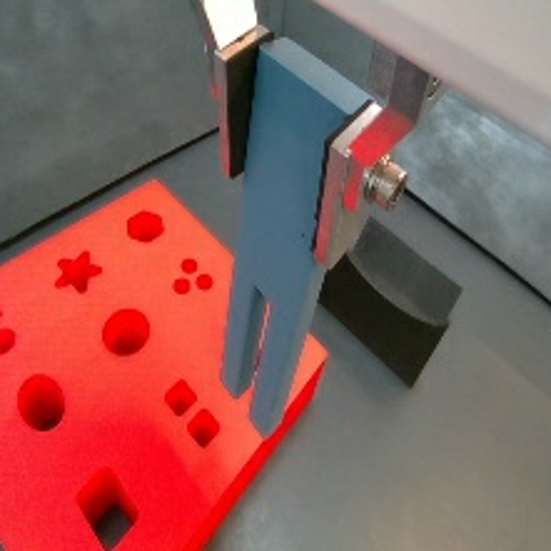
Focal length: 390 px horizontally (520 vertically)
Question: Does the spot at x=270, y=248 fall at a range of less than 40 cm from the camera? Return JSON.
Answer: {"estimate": true}

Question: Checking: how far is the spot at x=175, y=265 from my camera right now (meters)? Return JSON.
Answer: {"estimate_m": 0.349}

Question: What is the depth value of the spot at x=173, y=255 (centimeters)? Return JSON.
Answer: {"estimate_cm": 35.5}

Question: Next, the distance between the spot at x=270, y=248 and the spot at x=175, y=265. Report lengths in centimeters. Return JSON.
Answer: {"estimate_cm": 20.9}

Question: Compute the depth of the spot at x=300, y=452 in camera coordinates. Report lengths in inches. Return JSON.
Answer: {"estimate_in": 13.1}

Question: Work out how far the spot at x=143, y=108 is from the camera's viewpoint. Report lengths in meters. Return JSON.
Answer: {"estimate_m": 0.487}

